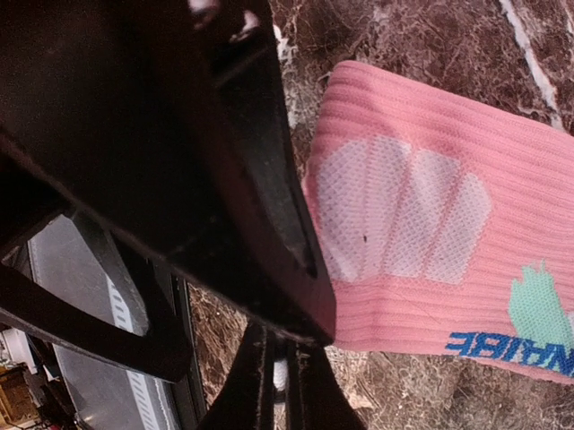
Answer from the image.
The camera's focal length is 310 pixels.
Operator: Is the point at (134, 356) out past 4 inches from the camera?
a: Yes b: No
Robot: b
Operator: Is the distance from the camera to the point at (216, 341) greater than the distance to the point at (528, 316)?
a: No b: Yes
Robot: b
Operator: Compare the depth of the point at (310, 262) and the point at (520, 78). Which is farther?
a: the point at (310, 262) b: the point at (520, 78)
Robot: b
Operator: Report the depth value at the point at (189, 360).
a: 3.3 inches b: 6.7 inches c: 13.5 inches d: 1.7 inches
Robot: a
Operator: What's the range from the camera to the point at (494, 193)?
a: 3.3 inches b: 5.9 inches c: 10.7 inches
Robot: a
